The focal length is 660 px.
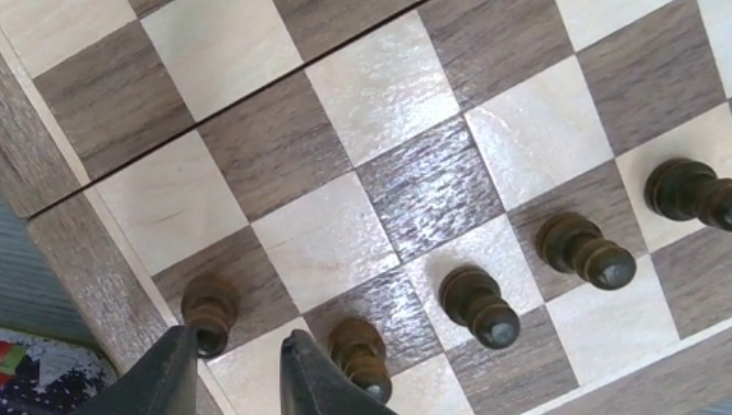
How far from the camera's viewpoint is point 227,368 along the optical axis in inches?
7.07

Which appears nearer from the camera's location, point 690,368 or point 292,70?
point 292,70

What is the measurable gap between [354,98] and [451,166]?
0.102 ft

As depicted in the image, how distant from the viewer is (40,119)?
0.156m

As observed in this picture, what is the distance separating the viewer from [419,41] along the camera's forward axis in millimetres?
169

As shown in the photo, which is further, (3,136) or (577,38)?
(577,38)

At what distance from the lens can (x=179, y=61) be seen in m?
0.159

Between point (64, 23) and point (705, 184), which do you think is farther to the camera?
point (705, 184)

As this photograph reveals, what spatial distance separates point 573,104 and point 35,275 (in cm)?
16.0

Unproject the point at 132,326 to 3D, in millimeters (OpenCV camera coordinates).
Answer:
(-64, 32, 171)

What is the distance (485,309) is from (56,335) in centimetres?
13.0

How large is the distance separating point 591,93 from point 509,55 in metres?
0.024

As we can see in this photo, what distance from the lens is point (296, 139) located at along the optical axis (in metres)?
0.169

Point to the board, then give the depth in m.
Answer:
[340, 72], 0.167 m

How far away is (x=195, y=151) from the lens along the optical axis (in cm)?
16.4

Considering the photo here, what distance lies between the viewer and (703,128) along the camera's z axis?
18.8 centimetres

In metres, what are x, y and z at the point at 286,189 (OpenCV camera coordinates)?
(-0.021, -0.005, 0.171)

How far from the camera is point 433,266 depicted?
183 mm
